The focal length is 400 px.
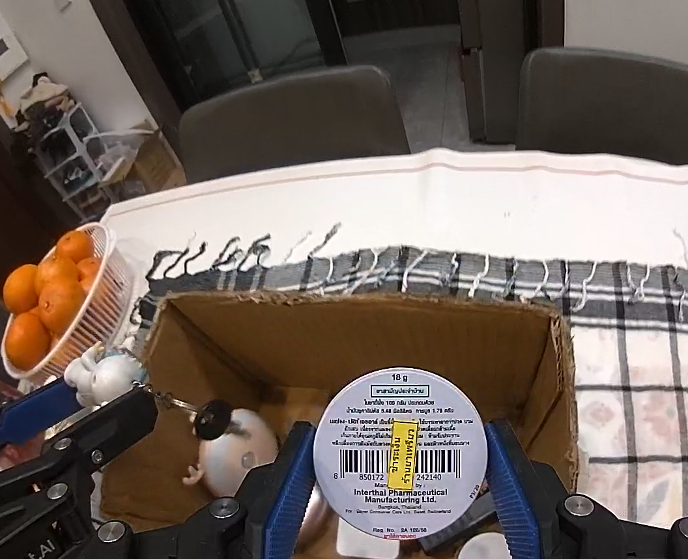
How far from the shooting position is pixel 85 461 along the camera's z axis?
100 mm

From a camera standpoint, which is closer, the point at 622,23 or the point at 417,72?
the point at 622,23

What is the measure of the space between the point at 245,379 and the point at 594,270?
0.33 metres

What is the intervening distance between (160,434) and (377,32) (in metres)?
3.35

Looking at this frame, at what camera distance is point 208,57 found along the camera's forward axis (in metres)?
1.38

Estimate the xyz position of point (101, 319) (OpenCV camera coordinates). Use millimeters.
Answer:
(-315, 41, 448)

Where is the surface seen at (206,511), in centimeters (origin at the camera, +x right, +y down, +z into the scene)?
(-3.2, 4.9, 7.3)

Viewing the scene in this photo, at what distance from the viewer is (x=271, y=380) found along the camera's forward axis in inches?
13.00

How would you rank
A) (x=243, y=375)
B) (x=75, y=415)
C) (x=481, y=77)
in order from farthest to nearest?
(x=481, y=77), (x=243, y=375), (x=75, y=415)

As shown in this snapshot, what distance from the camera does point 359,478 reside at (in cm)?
9.9

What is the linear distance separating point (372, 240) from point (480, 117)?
1.40 meters

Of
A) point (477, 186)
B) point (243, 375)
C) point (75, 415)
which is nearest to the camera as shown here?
point (75, 415)

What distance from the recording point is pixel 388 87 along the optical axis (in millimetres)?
480

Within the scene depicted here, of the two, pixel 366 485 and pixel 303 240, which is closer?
pixel 366 485

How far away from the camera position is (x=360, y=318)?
20.9cm

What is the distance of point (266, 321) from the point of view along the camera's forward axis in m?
0.24

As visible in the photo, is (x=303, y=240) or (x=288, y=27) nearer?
(x=303, y=240)

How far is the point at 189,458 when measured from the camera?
246 mm

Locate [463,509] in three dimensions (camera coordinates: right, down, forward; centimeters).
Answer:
(3.1, 6.2, 9.2)

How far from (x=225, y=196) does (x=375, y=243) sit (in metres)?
0.28

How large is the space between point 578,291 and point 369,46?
10.072 feet

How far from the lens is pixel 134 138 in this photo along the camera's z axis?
1495 mm

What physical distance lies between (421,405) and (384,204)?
1.260 ft
